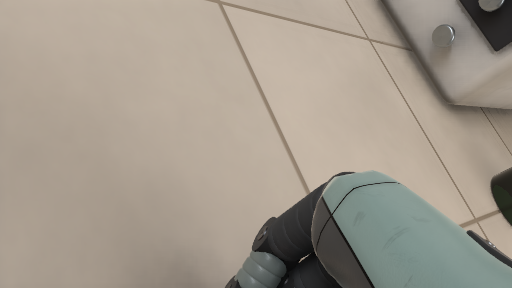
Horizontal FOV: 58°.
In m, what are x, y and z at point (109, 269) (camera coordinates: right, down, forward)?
(-0.061, 0.052, 0.192)

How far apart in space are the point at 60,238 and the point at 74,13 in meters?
0.13

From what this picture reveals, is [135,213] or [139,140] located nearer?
[135,213]

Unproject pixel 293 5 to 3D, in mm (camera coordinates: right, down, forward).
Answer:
(36, -132, 440)

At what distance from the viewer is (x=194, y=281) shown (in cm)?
21.5

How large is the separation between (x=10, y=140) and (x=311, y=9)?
1.105 feet

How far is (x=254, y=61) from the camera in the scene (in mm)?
346

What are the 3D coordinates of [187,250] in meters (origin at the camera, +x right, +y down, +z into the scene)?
(-0.033, 0.051, 0.221)

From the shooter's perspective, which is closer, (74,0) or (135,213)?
(135,213)

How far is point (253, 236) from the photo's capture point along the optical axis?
252 millimetres

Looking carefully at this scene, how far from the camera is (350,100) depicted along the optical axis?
409 mm

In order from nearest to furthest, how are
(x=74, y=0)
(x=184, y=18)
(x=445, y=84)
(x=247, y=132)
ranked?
(x=74, y=0) → (x=247, y=132) → (x=184, y=18) → (x=445, y=84)

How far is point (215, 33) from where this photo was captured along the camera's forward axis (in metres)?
0.33

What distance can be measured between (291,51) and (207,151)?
0.525ft

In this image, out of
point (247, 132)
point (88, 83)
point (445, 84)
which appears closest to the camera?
point (88, 83)

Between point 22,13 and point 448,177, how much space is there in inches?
15.31

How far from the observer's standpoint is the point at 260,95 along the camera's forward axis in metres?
0.33

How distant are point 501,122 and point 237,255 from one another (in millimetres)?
570

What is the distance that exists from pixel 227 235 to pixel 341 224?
13.0 centimetres

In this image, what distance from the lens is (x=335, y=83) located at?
409 mm

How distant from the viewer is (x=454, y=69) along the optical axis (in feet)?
1.77

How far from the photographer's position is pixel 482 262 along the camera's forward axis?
9.0cm

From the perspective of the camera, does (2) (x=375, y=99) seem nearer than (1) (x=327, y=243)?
No
